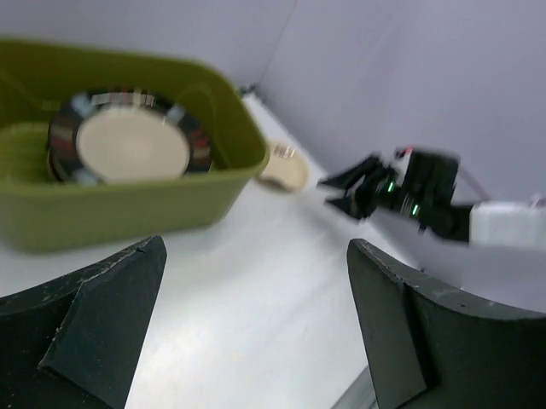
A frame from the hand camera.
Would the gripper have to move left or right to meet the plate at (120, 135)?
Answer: left
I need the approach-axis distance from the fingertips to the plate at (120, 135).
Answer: 31.9 cm
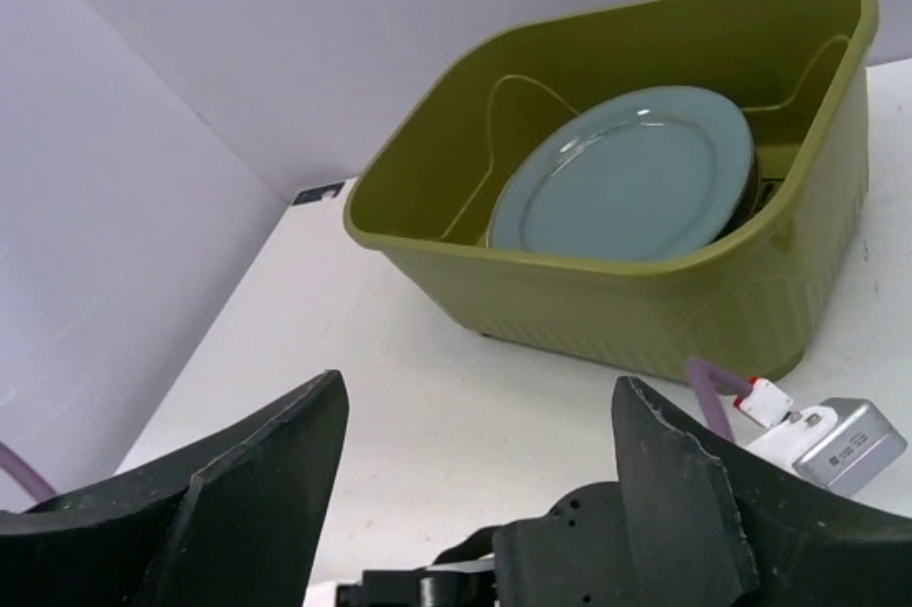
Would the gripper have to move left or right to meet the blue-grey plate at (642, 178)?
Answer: right
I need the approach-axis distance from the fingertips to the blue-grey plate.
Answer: 32.2 cm
